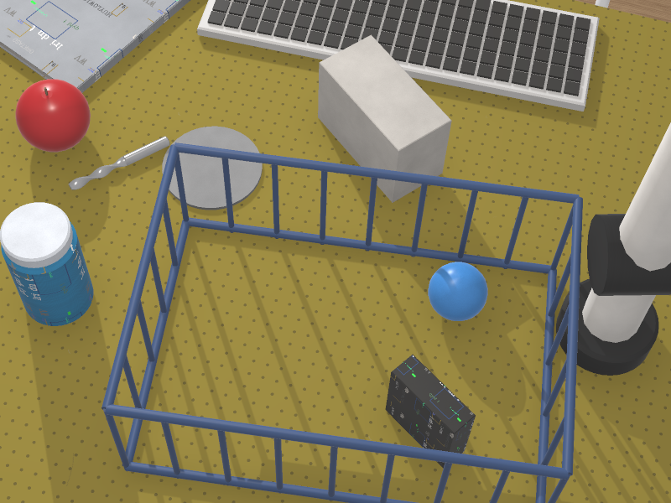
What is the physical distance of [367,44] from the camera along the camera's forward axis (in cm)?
120.5

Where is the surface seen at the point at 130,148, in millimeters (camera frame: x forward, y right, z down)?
(1243, -215, -108)

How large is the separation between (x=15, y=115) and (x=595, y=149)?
0.605 metres

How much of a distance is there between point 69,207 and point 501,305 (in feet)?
1.466

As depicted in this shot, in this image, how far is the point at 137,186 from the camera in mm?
1218

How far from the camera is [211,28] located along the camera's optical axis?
131.2 cm

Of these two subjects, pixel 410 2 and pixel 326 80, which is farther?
pixel 410 2

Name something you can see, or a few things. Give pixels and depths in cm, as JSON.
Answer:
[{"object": "jar", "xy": [46, 263], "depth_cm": 103.6}, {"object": "ball", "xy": [458, 291], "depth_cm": 110.3}]

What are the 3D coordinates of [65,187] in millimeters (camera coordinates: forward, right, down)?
(1215, -277, -66)

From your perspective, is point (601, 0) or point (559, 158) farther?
point (601, 0)

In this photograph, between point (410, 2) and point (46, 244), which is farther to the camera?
point (410, 2)

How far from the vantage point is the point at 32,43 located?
1297 mm

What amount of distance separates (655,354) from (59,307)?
56.5 centimetres

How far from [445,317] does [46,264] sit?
37.2 centimetres

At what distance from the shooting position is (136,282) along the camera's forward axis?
1004 mm

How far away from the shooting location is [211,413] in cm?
109.1

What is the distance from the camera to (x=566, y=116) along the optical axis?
1.279 meters

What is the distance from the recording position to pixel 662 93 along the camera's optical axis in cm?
129.9
